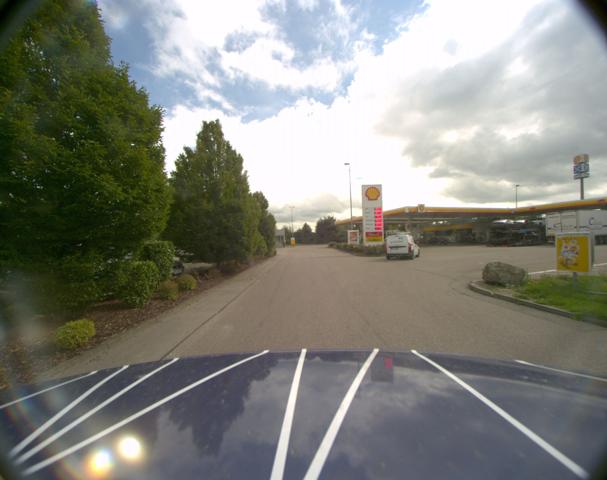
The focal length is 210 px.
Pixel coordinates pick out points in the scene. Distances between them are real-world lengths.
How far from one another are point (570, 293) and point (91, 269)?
32.0 ft

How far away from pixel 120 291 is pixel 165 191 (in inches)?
83.1

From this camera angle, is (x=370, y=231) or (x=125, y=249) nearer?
(x=125, y=249)

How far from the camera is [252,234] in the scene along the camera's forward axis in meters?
9.83

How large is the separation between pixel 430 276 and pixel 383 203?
14.2 meters

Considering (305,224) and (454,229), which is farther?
(305,224)

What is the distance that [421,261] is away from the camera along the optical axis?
14.5m

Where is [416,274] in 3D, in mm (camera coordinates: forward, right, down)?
(9736, 5089, 1449)

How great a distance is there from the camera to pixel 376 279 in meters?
8.83

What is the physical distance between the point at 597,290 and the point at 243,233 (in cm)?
1050

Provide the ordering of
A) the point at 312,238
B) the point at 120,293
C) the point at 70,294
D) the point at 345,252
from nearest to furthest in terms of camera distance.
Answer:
the point at 70,294 < the point at 120,293 < the point at 345,252 < the point at 312,238

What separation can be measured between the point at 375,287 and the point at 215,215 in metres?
6.42

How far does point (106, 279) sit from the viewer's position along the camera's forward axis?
3.56 m

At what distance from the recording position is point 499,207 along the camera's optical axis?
34541 mm

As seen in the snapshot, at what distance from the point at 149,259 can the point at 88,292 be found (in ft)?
7.68

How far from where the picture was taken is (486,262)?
501 inches

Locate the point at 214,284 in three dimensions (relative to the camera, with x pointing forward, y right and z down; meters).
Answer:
(7.81, -3.30, 1.54)

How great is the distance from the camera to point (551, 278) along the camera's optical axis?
655cm

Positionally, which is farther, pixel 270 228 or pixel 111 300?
pixel 270 228

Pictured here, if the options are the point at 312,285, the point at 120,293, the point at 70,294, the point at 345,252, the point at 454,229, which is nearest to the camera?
the point at 70,294

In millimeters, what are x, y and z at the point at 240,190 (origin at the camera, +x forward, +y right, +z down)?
(9261, -2772, -2257)

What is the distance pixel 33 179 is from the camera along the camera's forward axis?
8.03 ft

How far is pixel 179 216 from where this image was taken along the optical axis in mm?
8526
